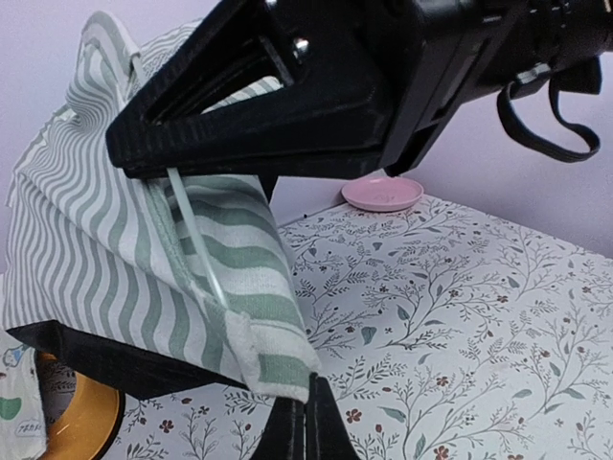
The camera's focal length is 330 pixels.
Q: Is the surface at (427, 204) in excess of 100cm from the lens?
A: no
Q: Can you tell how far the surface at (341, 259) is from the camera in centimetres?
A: ~56.0cm
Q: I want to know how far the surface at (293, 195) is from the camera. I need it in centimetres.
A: ~74.2cm
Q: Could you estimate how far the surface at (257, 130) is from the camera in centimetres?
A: ~7.3cm
